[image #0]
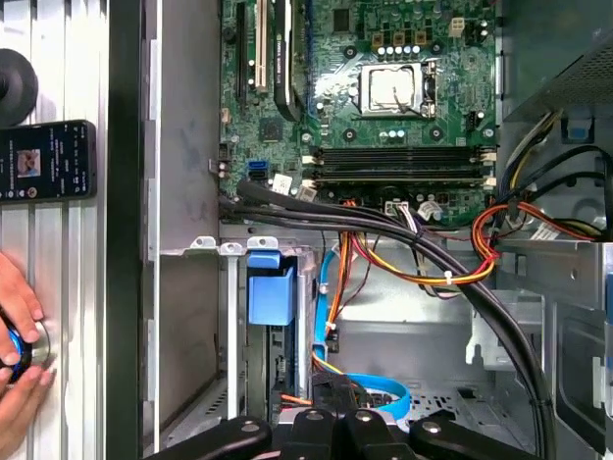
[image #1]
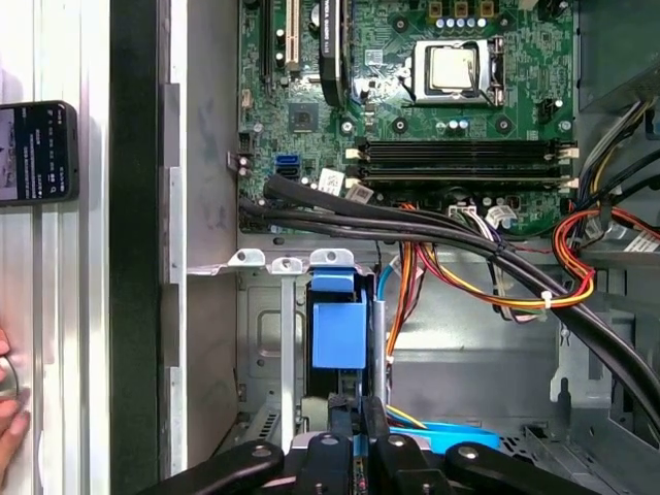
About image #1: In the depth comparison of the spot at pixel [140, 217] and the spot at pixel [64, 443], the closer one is the spot at pixel [140, 217].
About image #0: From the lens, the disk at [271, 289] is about 8.2 in away.
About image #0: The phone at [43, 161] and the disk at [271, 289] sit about 12.7 in from each other.
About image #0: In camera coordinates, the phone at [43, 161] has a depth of 15.4 in.
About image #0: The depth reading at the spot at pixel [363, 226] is 10.9 in.
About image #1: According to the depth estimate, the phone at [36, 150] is 12.5 in from the camera.
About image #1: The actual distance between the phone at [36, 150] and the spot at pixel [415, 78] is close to 11.7 in.
